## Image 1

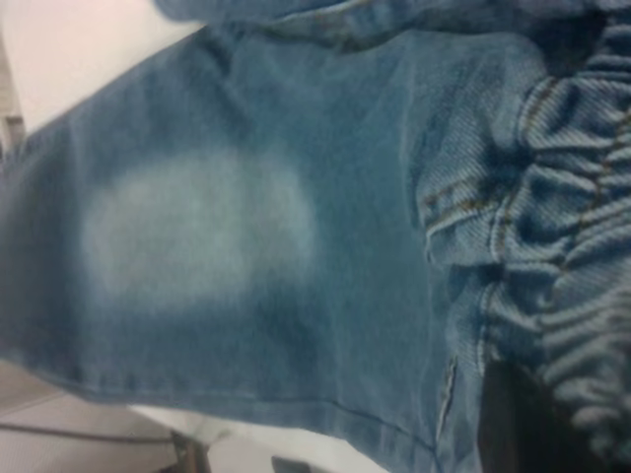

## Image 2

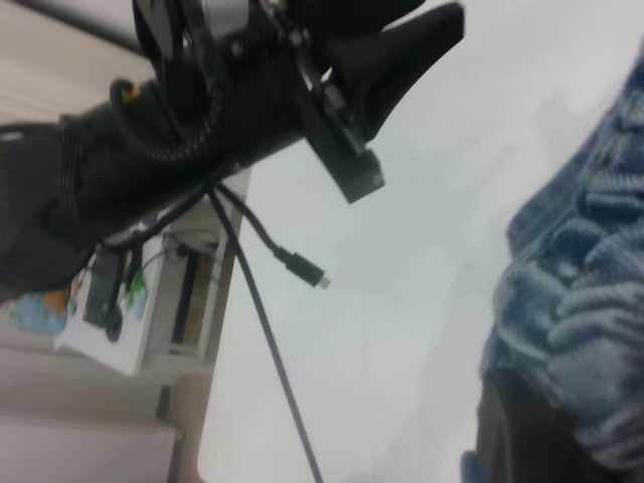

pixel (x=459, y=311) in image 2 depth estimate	0.484m
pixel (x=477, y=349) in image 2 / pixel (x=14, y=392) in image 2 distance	3.301m
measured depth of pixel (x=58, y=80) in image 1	0.637m
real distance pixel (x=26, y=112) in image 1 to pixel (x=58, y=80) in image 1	0.188m
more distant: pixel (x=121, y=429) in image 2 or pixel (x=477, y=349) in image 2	Pixel (x=121, y=429) in image 2
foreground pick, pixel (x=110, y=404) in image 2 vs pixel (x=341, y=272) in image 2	Pixel (x=341, y=272) in image 2
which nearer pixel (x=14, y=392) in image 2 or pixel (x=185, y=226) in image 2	Pixel (x=185, y=226) in image 2
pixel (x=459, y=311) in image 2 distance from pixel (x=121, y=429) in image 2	3.014m
